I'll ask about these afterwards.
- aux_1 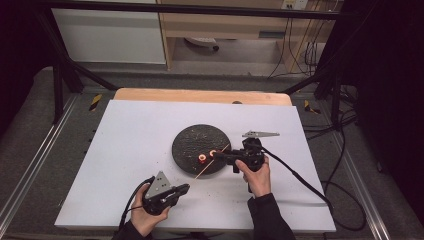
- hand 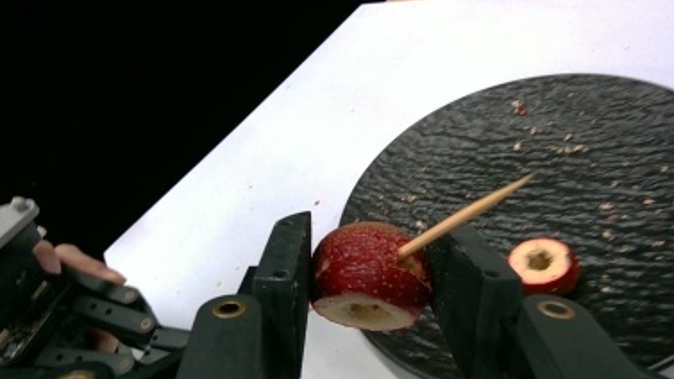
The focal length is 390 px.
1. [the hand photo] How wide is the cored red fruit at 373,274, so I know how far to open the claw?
27 mm
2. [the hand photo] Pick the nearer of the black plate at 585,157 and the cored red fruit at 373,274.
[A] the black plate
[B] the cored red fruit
[B]
